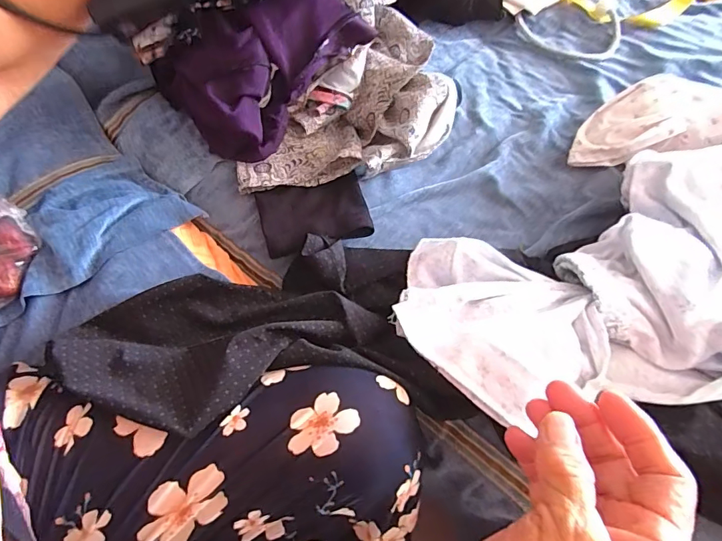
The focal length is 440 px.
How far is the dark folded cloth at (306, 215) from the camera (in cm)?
47.0
